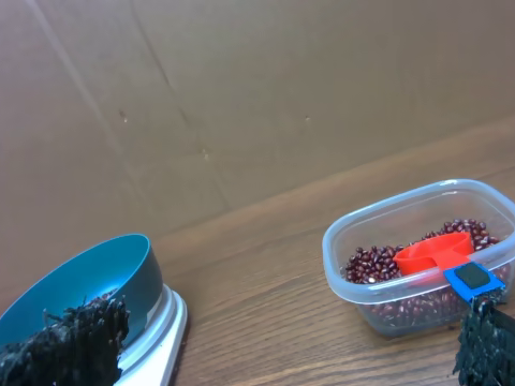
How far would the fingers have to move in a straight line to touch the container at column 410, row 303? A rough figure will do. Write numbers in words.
one hundred eighty-seven millimetres

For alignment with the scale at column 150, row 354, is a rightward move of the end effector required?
no

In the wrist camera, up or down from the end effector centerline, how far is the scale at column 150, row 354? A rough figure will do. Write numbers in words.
down two hundred twenty millimetres

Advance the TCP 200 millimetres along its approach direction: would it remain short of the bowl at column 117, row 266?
yes

